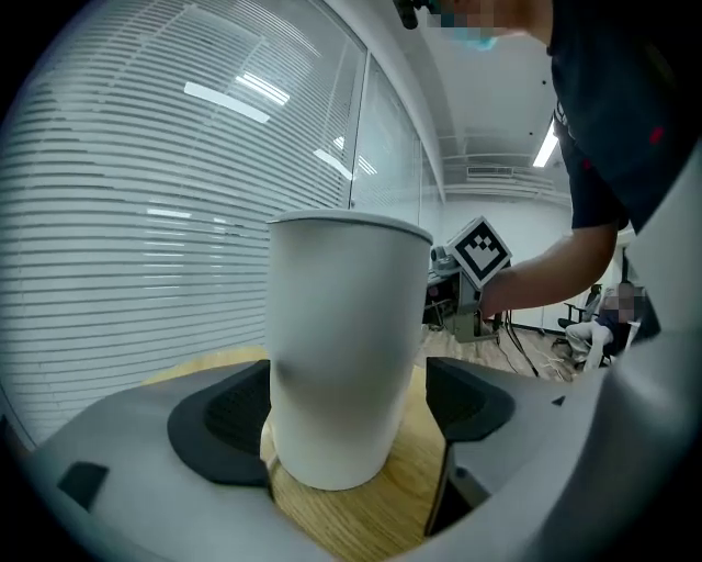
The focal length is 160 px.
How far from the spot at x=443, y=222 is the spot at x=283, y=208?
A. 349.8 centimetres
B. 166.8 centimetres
A.
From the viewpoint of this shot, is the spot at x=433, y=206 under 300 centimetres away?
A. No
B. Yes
B.
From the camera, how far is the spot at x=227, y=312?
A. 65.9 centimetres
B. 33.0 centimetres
B.
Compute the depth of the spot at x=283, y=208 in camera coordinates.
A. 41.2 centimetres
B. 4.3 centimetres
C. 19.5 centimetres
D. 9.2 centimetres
A.
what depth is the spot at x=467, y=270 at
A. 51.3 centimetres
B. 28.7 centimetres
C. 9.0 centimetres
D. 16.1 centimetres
D.
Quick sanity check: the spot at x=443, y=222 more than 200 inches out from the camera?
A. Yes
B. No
B.
